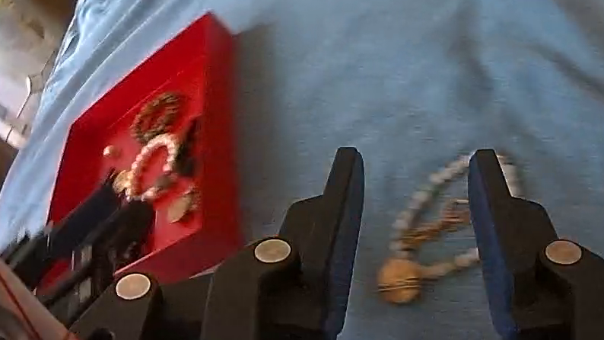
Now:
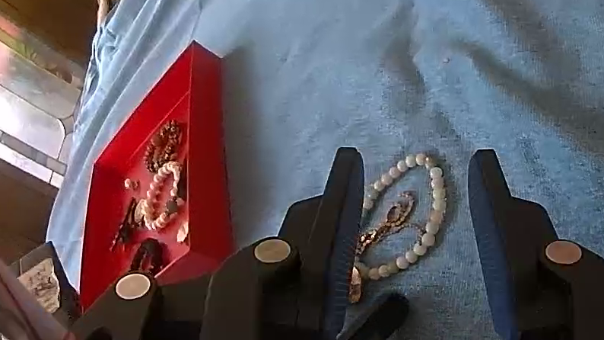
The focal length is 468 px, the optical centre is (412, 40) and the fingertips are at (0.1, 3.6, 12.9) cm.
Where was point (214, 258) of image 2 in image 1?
[215, 250]
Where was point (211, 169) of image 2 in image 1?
[218, 148]
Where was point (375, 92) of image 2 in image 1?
[433, 86]
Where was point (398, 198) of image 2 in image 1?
[463, 194]
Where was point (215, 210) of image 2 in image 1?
[219, 192]
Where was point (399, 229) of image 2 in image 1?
[463, 226]
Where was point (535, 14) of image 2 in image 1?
out of view
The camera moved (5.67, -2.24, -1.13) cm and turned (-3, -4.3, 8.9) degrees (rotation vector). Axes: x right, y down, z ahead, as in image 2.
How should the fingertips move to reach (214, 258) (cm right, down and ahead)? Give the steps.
Match in image 1: (215, 250)
Lens distortion: too large to triangulate
Estimated depth ≈ 26.1 cm
Right of the camera ≈ -12.9 cm
Down from the camera ≈ 14.2 cm
From the fingertips = (right, down, depth) - fingertips = (-12.9, 14.2, 26.1) - (0.1, 3.6, 12.9) = (-13.0, 10.6, 13.2) cm
Would closing now pinch that exact spot? no
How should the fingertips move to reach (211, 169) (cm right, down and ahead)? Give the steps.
Match in image 1: (218, 148)
Lens distortion: too large to triangulate
Estimated depth ≈ 32.4 cm
Right of the camera ≈ -15.3 cm
Down from the camera ≈ 9.8 cm
From the fingertips = (right, down, depth) - fingertips = (-15.3, 9.8, 32.4) - (0.1, 3.6, 12.9) = (-15.4, 6.2, 19.5) cm
Would closing now pinch that exact spot? no
